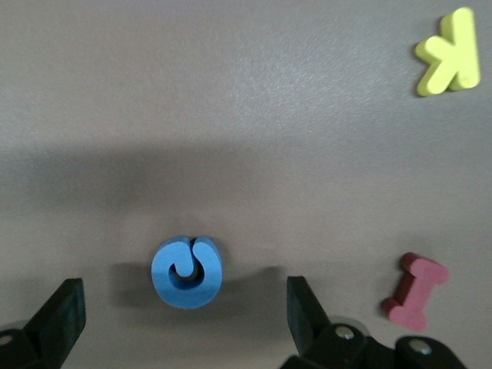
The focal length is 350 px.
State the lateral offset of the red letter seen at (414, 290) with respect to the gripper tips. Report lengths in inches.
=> right 4.0 in
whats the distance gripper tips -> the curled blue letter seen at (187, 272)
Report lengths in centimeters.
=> 1.6 cm
